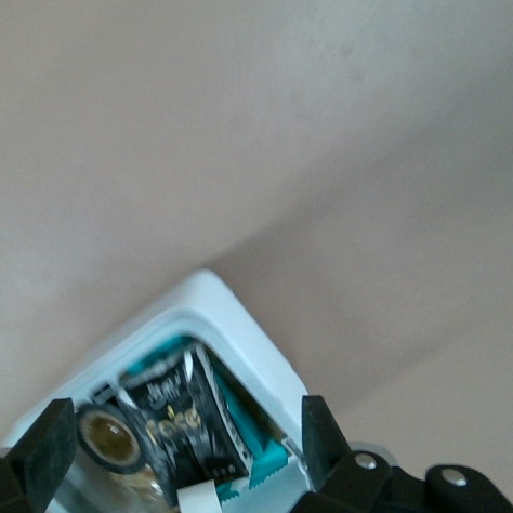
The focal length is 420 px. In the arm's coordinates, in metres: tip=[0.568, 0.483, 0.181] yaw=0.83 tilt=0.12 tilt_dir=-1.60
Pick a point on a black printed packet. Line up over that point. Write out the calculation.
Black printed packet: pixel (176, 417)
Where the gripper would land: (206, 343)
Error right in the image ≈ -0.017 m
Error up in the image ≈ -0.042 m
Image right, in the arm's axes = (cos(yaw), sin(yaw)) = (cos(0.83), sin(0.83)) = (0.675, 0.738)
Image up, in the arm's axes = (-sin(yaw), cos(yaw)) = (-0.738, 0.675)
Move = error right · image right + error up · image up = -0.017 · (0.675, 0.738) + (-0.042) · (-0.738, 0.675) = (0.020, -0.041) m
Goal = tip + move = (0.568, 0.483) + (0.020, -0.041) = (0.588, 0.442) m
Length of the move = √(0.020² + (-0.041)²) = 0.046 m
Lined up already (within 0.02 m)? 0.046 ≥ 0.02, so no
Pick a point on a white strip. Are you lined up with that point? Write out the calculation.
White strip: pixel (206, 495)
Where the gripper would land: (206, 343)
Error right in the image ≈ 0.000 m
Error up in the image ≈ -0.088 m
Image right, in the arm's axes = (cos(yaw), sin(yaw)) = (cos(0.83), sin(0.83)) = (0.675, 0.738)
Image up, in the arm's axes = (-sin(yaw), cos(yaw)) = (-0.738, 0.675)
Move = error right · image right + error up · image up = 0.000 · (0.675, 0.738) + (-0.088) · (-0.738, 0.675) = (0.065, -0.059) m
Goal = tip + move = (0.568, 0.483) + (0.065, -0.059) = (0.633, 0.424) m
Length of the move = √(0.065² + (-0.059)²) = 0.088 m
Lined up (within 0.02 m)? 0.088 ≥ 0.02, so no
